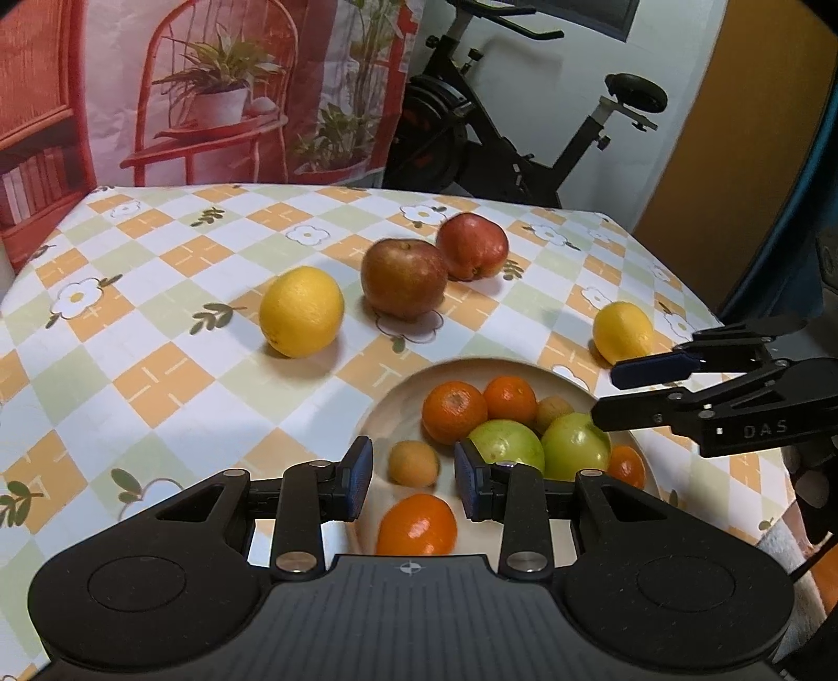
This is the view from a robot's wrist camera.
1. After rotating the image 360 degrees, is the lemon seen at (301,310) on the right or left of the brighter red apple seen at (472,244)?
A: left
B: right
A
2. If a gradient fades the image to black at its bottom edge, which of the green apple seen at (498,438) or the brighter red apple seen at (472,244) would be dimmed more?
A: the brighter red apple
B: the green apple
B
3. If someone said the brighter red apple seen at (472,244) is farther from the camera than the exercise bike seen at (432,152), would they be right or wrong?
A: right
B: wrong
B
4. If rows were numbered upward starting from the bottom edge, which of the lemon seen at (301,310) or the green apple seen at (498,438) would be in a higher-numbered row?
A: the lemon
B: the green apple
A
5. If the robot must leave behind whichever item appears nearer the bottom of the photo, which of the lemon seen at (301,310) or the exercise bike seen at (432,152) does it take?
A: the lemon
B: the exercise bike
B
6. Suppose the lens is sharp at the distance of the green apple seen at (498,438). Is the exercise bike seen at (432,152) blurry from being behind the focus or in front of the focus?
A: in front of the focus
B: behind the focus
B
